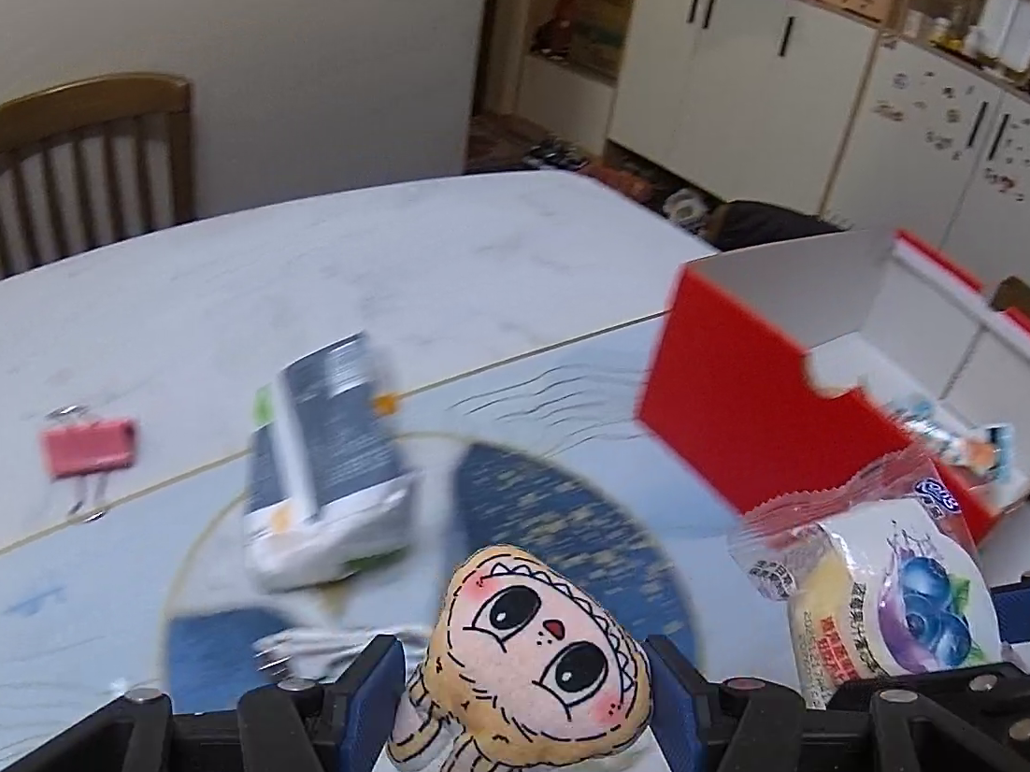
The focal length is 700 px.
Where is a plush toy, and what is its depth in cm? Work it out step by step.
Position in the image: (536, 680)
Opposite edges: (434, 628), (582, 760)
Span in pixels = √((582 − 434)² + (760 − 628)²) = 198 px
Physical span ≈ 3.8 cm
Depth = focal length × physical span / span in pixels = 700 × 3.8 / 198 = 13.4 cm
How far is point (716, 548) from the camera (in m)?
0.36
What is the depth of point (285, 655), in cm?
27.2
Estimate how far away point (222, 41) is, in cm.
89.5
